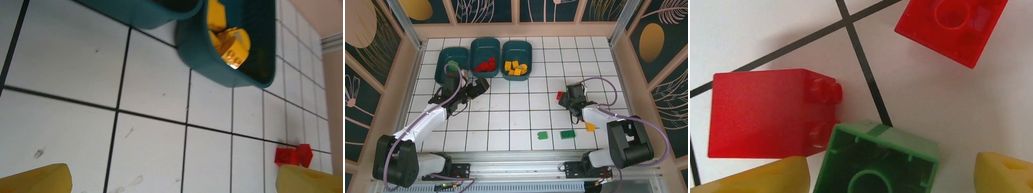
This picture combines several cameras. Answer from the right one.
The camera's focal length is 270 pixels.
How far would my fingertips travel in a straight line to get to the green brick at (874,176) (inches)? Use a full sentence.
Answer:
Measured at the fingertips, my distance to the green brick at (874,176) is 0.5 in.
